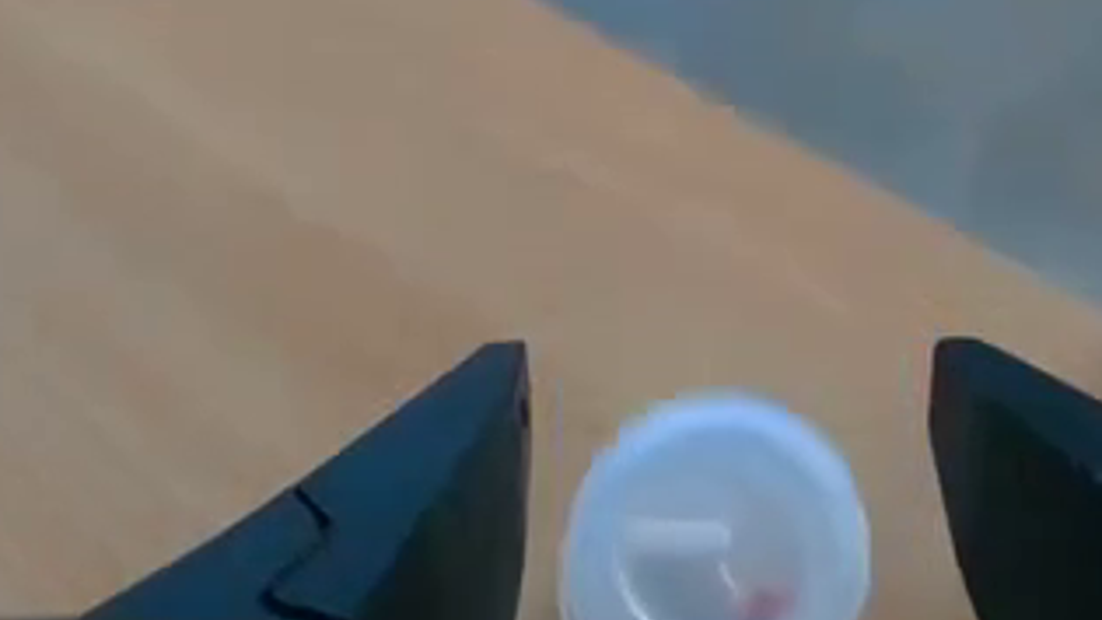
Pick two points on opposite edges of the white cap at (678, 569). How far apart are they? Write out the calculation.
Real size ≈ 4.3 cm
Opposite edges: (564, 569), (869, 569)
Size in the image = 869 - 564 = 305 px
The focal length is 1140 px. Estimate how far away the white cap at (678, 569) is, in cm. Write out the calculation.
Depth = focal length × real size / size in the image = 1140 × 4.3 / 305 = 16.1 cm
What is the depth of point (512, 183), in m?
0.202
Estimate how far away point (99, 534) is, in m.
0.169
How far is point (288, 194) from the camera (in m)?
0.198
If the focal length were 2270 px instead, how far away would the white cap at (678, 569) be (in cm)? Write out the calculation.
Depth = focal length × real size / size in the image = 2270 × 4.3 / 305 = 32.0 cm
